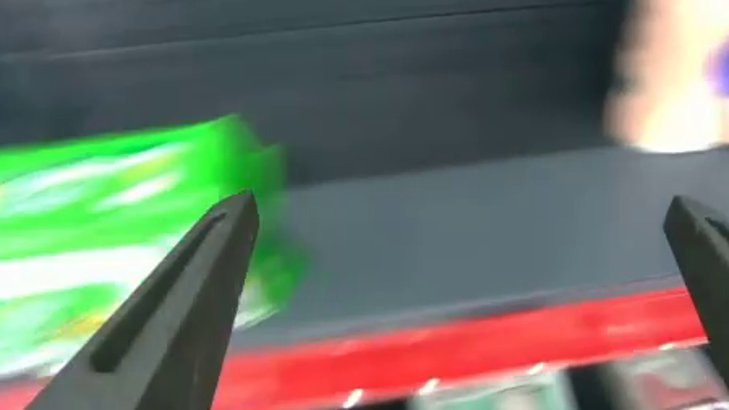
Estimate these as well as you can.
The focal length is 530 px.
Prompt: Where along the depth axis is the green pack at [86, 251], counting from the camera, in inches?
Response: 10.5

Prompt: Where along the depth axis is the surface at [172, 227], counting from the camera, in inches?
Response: 10.5

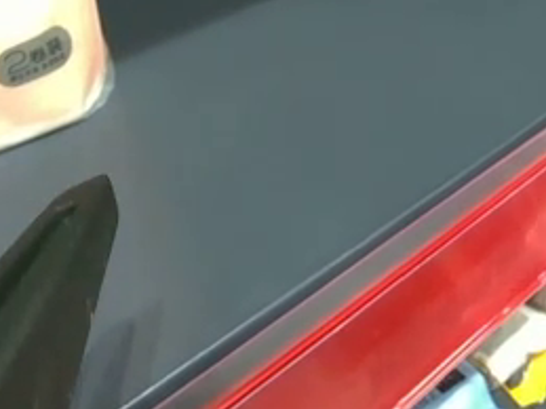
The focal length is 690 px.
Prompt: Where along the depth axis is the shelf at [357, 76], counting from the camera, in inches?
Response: 9.3

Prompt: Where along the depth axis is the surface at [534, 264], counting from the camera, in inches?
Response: 8.4

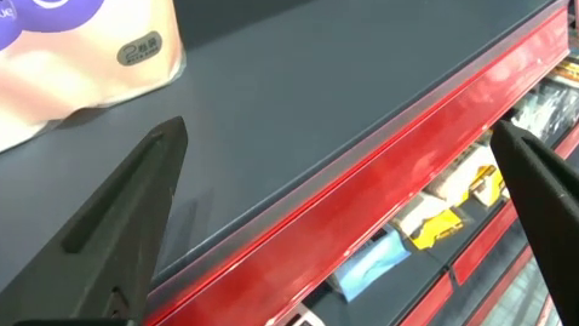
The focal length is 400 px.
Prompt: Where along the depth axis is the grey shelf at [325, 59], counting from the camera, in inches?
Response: 9.2

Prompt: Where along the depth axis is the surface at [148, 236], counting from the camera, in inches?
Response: 4.0

